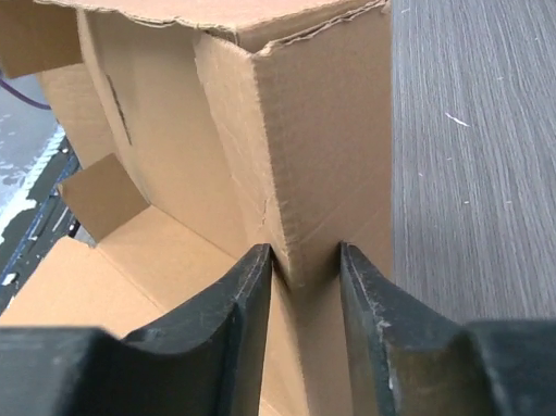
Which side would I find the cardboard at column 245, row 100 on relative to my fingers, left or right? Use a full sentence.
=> Compared with the jaws, the cardboard at column 245, row 100 is off to the left.
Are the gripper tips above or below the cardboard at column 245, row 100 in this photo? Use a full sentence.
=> The gripper tips appear below the cardboard at column 245, row 100 in the photo.
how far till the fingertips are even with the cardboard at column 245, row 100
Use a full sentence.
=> The cardboard at column 245, row 100 lies ahead of the gripper tips, along the gripper axis, by 0.5 centimeters.
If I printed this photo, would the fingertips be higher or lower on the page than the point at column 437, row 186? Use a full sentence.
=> In the photo, the fingertips appear lower than the point at column 437, row 186.
